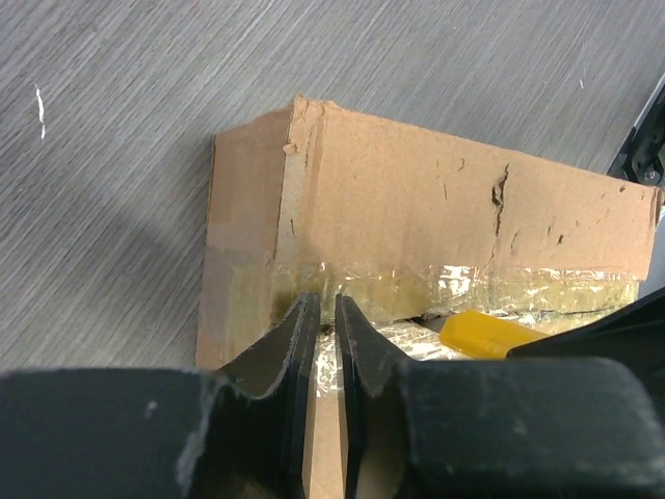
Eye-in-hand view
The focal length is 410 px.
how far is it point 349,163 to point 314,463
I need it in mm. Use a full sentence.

The vector from point 349,163 to point 314,463 has a length of 117 millimeters.

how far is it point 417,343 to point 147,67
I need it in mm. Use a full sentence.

The vector from point 417,343 to point 147,67 has a length of 186 millimeters.

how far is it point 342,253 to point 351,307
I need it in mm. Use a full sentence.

The vector from point 342,253 to point 351,307 has a length of 31 millimeters.

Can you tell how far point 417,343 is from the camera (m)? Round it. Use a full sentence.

From the lens, point 417,343 is about 0.17 meters away.

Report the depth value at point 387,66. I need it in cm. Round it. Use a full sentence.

The range from the camera to point 387,66 is 27 centimeters.

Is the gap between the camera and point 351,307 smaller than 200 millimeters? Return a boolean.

true

